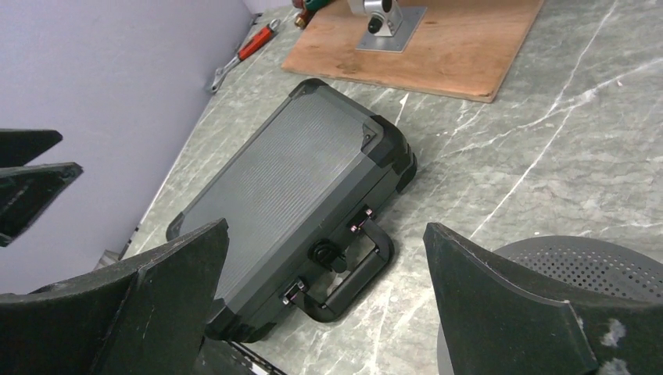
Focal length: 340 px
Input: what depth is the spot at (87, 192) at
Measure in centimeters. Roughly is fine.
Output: 69 centimeters
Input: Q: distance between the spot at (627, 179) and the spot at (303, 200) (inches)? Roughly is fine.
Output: 13 inches
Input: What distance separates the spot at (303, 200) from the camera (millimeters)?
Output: 397 millimeters
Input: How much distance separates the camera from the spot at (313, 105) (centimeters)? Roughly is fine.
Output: 47 centimeters
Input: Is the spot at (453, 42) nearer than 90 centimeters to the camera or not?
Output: Yes
